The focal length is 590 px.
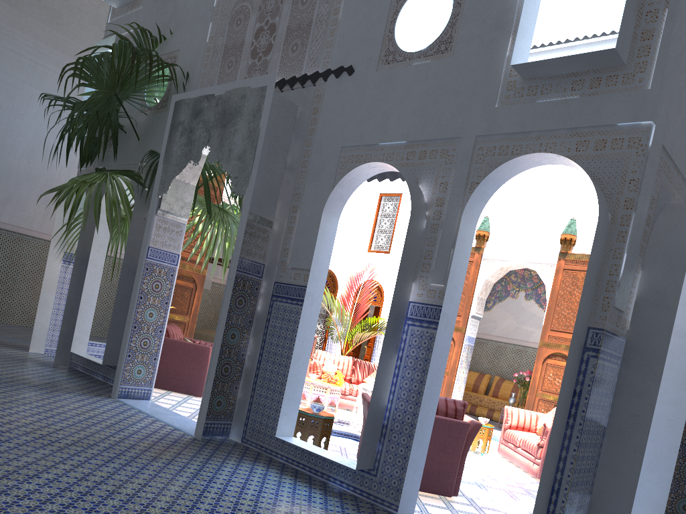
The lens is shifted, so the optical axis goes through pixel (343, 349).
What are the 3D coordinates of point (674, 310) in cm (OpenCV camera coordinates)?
(146, -17, 259)

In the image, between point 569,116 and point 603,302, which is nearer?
point 603,302

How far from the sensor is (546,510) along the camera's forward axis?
2.54 meters

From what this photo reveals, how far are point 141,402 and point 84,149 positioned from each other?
2.28 m

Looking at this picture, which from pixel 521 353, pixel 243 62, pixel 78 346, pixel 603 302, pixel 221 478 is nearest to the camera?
pixel 603 302

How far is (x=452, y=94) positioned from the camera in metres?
3.14

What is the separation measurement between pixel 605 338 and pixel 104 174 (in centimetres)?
450

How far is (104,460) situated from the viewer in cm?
290

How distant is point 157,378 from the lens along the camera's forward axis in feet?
19.5

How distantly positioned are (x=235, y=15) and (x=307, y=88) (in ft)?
4.06

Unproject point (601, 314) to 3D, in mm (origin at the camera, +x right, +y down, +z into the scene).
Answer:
(1098, -148, 2494)

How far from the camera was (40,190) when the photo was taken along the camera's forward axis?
8546 mm

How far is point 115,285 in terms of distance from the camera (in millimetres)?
9609

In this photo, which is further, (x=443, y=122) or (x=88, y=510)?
(x=443, y=122)

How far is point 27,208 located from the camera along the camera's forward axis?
27.8 ft

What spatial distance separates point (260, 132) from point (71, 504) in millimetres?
2528

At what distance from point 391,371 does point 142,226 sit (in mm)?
3025

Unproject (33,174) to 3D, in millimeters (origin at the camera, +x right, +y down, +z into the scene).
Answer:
(-4454, -2522, 8436)

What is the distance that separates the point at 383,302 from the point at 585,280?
6811 mm

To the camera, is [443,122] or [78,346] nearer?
[443,122]

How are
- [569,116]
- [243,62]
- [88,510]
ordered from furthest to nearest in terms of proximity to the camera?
[243,62] → [569,116] → [88,510]

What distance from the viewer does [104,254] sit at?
218 inches

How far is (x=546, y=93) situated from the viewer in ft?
9.14
